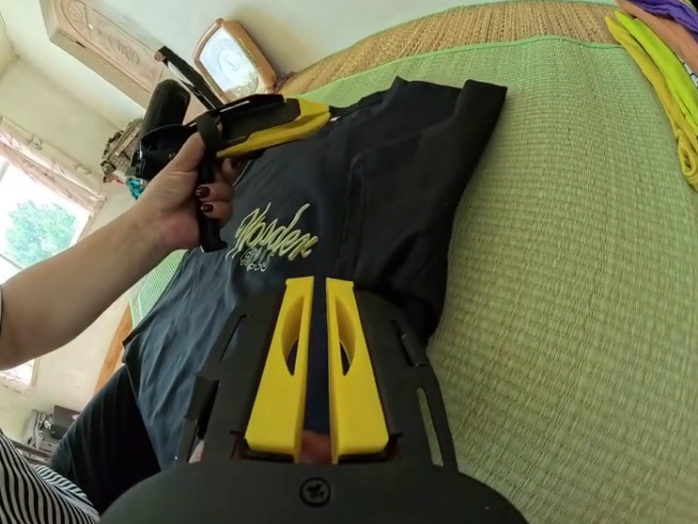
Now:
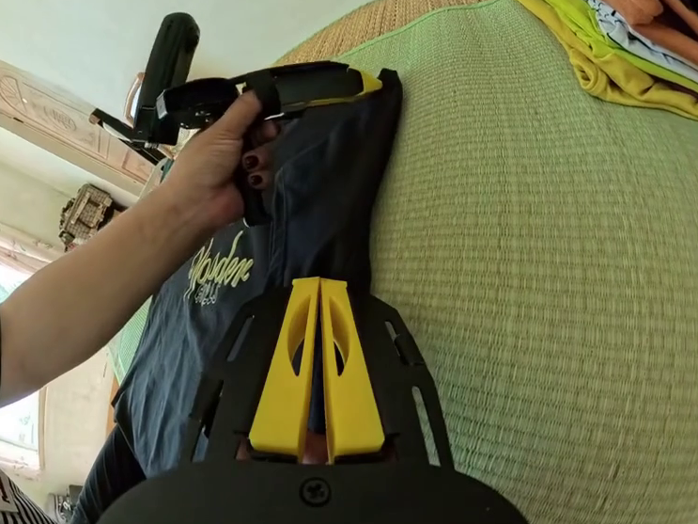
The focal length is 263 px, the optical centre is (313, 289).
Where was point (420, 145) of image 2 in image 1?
[529, 172]
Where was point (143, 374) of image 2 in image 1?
[163, 322]
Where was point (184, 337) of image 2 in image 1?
[220, 297]
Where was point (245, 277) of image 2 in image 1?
[306, 254]
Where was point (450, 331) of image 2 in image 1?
[529, 371]
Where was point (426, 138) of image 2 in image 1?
[535, 167]
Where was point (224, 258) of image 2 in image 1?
[282, 226]
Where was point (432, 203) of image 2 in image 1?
[535, 238]
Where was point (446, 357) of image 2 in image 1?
[519, 396]
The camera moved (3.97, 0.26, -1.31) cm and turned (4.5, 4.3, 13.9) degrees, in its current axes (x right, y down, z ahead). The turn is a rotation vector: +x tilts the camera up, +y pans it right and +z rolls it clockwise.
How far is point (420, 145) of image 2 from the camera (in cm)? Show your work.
Same point in image 1: (529, 172)
Lens distortion: too large to triangulate
Depth ≈ 16.9 cm
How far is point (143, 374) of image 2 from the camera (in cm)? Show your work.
Same point in image 1: (163, 322)
Lens distortion: too large to triangulate
Depth ≈ 40.4 cm
